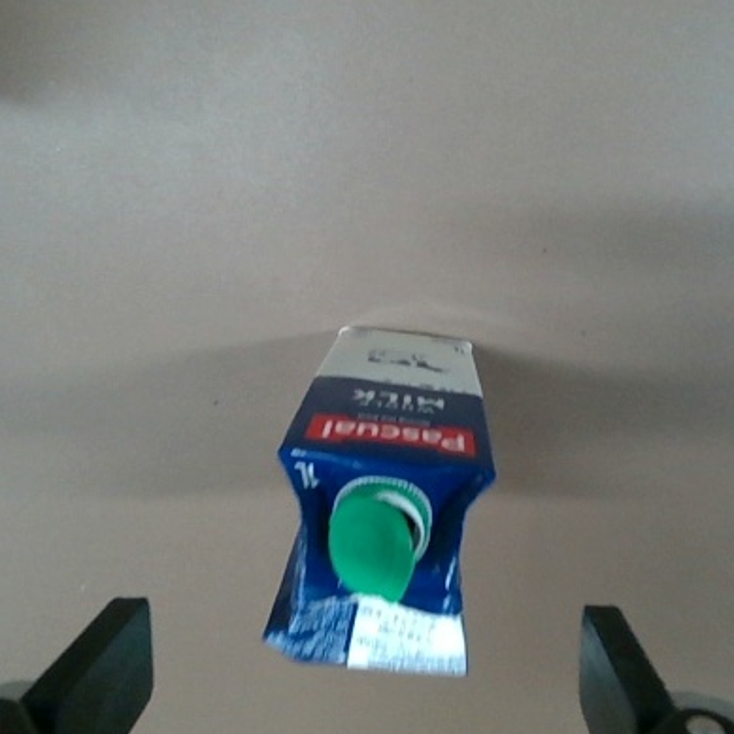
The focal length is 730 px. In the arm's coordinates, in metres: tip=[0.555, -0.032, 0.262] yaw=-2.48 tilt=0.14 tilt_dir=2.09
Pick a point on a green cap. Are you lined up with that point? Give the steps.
Green cap: pixel (376, 548)
Where the gripper would land: (382, 534)
Gap right in the picture ≈ -0.002 m
Gap up in the picture ≈ -0.005 m
Picture right, in the arm's axes = (cos(yaw), sin(yaw)) = (cos(-2.48), sin(-2.48)) = (-0.789, -0.614)
Picture up, in the arm's axes = (-sin(yaw), cos(yaw)) = (0.614, -0.789)
Move = gap right × picture right + gap up × picture up = -0.002 × (-0.789, -0.614) + (-0.005) × (0.614, -0.789) = (-0.001, 0.005) m
New position = tip + move = (0.555, -0.032) + (-0.001, 0.005) = (0.554, -0.027) m
Length of the move = √((-0.001)² + 0.005²) = 0.005 m
Lined up (within 0.02 m)? 0.005 < 0.02, so yes
